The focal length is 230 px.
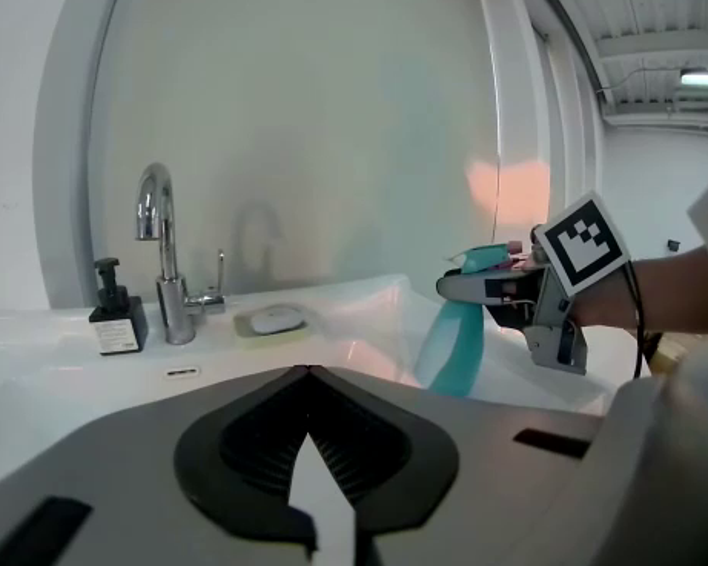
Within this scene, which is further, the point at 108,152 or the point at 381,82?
the point at 381,82

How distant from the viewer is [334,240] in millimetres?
628

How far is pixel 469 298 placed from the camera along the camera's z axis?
25.2 centimetres

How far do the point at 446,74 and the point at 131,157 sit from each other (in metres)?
1.086

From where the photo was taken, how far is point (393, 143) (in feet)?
2.102

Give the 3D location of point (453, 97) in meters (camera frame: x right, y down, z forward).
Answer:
(0.433, -0.705, 0.732)

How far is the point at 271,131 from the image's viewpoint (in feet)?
1.459

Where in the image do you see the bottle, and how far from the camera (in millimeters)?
(449,345), 289 millimeters

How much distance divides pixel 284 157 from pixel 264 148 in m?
0.054

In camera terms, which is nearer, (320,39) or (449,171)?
(320,39)

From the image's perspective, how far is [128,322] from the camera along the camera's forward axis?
22.9cm

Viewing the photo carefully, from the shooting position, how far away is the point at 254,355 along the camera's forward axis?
13.10 inches

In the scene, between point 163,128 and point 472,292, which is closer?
point 472,292

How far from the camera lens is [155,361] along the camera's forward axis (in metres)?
0.258

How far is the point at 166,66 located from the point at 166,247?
0.450m

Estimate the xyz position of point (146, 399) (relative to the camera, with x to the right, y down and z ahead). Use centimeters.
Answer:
(-28.1, 18.3, 23.7)

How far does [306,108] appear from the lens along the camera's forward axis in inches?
18.51

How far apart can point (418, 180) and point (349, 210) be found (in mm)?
294
